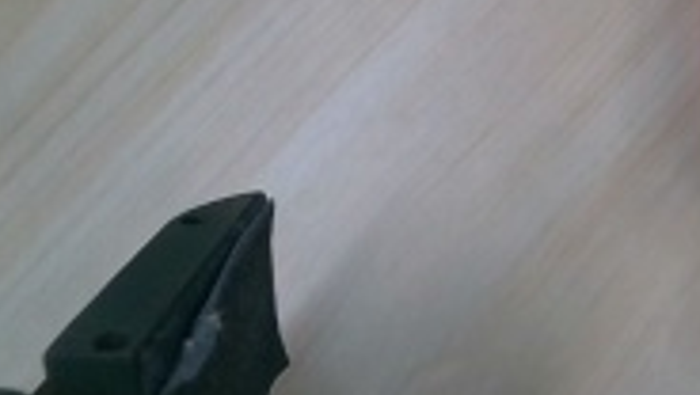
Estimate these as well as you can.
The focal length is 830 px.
**Question:** For this image, is the surface at column 602, row 358 less than 0.073 m away from the camera? Format: JSON
**Answer:** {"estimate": false}

**Question:** Is the surface at column 443, row 279 less than 0.29 m out from the lens? Format: JSON
**Answer:** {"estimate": true}

**Question:** Judging from the image, how far is the surface at column 572, row 309 from the surface at column 500, row 225 (metres)? Format: JSON
**Answer:** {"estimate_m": 0.019}

**Question:** Could you estimate how far the surface at column 572, row 309 is from the camera (metres)? Format: JSON
**Answer:** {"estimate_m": 0.135}

